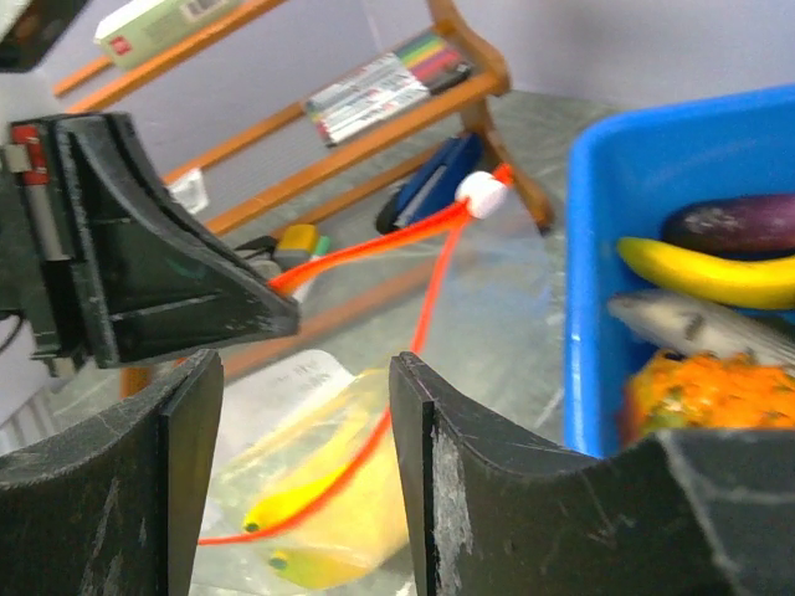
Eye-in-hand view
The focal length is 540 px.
With respect to the gripper tips, the lateral displacement of the banana seen at column 748, row 284 is 311 millimeters right.
To be level with the eggplant seen at column 759, row 222, the gripper must still advance 211 millimeters.
Relative to the jaws, the side-to-side position of the eggplant seen at column 759, row 222 is 322 millimeters right.
The camera sees the banana seen at column 748, row 284 at a depth of 385 millimeters.
